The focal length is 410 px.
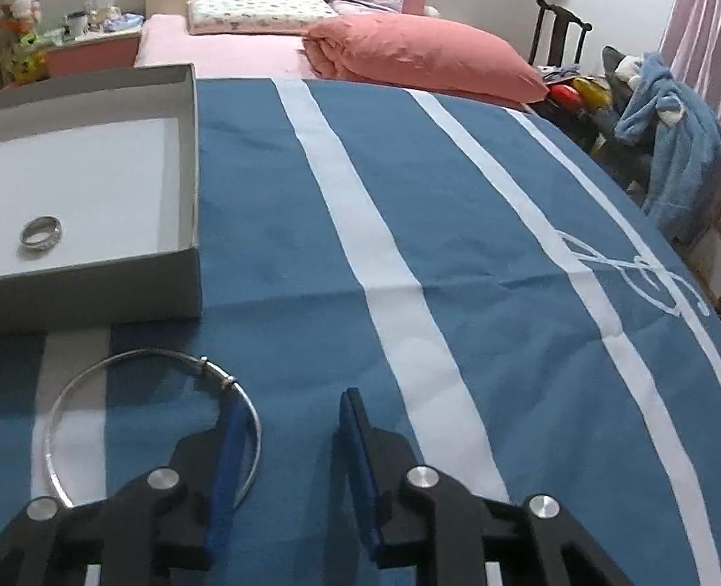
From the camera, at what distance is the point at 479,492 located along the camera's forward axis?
0.124 metres

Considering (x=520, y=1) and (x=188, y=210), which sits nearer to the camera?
(x=188, y=210)

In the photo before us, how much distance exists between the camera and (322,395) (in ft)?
0.447

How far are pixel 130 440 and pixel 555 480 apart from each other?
0.154 meters

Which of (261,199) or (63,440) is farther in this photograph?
(261,199)

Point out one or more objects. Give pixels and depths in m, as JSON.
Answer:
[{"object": "striped cloth", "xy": [458, 240], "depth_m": 0.215}]

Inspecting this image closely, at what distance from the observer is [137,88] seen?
0.232 meters

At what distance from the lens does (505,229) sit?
0.236 metres

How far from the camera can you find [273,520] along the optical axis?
10.4 cm

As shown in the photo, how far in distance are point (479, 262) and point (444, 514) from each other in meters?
0.157

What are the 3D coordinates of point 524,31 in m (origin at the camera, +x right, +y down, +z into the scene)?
(1.234, -1.806, 2.262)

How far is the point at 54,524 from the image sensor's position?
0.049 meters

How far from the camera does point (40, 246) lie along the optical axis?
0.141 m

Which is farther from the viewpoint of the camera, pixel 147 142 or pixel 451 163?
pixel 451 163

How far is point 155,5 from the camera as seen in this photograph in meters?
1.415

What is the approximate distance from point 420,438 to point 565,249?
17.5cm

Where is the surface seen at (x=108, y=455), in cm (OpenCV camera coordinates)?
(-7.7, 5.1, 10.2)

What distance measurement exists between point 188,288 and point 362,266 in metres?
0.081
